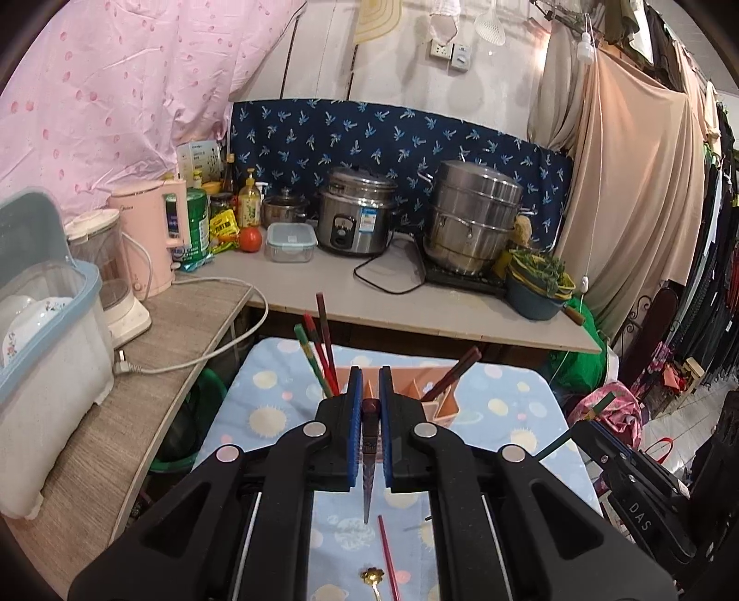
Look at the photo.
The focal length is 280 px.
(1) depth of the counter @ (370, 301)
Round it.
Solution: Roughly 28 in.
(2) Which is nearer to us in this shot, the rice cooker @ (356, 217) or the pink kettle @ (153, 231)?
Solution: The pink kettle.
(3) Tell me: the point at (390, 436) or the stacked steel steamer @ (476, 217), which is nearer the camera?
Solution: The point at (390, 436).
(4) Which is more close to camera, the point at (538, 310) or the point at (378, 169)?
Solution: The point at (538, 310).
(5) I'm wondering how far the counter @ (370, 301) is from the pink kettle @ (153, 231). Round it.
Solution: Roughly 21 in.
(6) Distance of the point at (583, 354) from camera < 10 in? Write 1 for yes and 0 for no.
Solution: 0
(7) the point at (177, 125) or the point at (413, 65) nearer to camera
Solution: The point at (177, 125).
